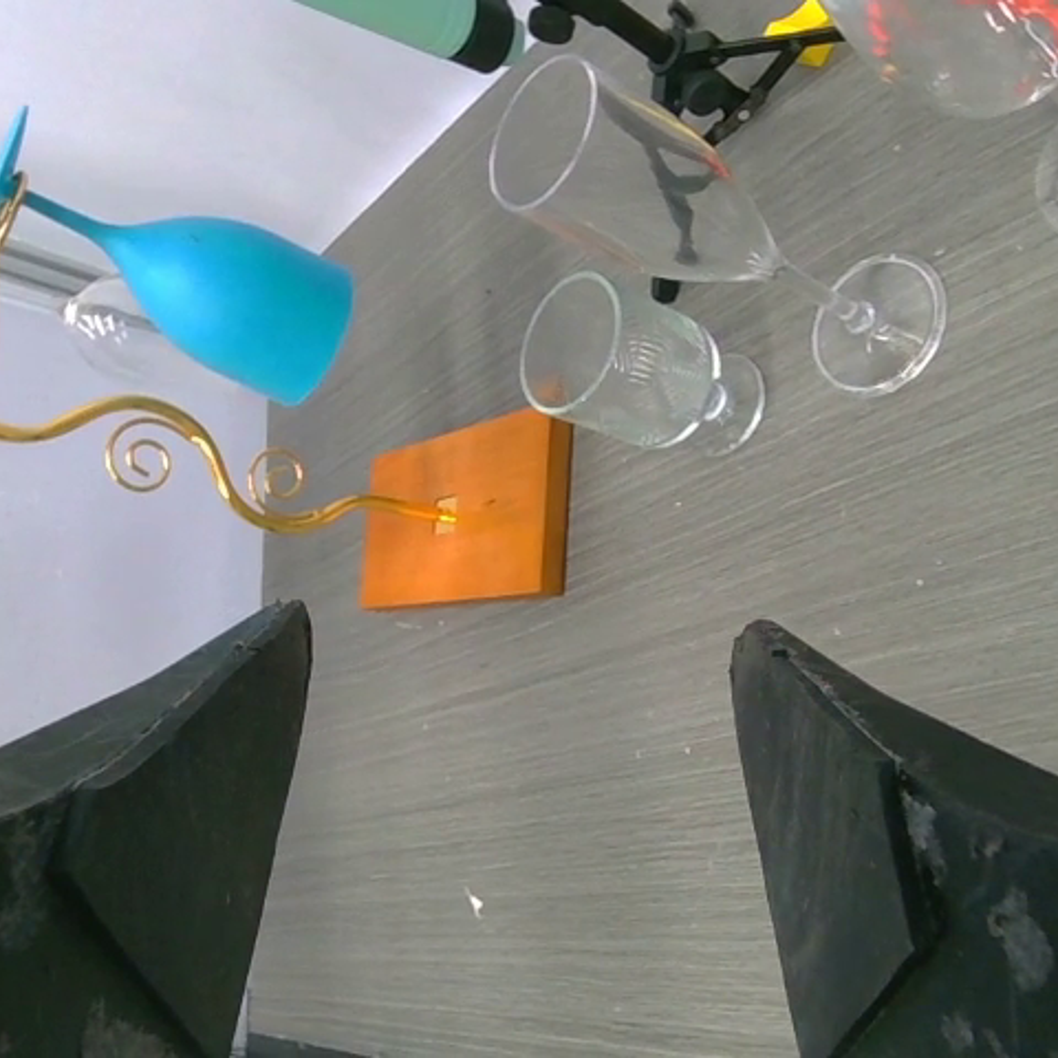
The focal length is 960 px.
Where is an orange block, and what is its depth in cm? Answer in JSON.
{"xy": [486, 472], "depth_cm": 62.9}
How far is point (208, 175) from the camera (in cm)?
86.0
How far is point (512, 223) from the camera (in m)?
0.692
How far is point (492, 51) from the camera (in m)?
0.394
